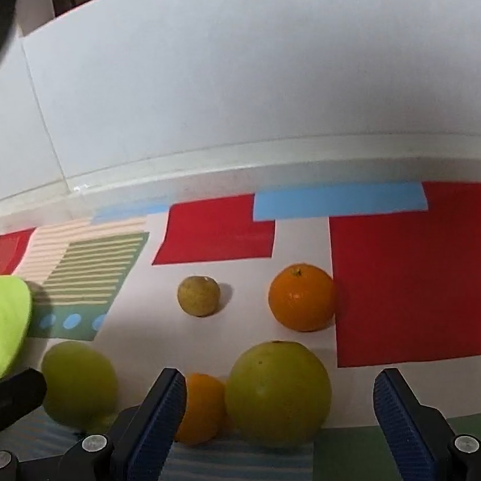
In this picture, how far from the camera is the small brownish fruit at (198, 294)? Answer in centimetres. 22.5
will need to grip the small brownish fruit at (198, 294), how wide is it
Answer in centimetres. 2.9
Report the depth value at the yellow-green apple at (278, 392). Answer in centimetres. 13.7
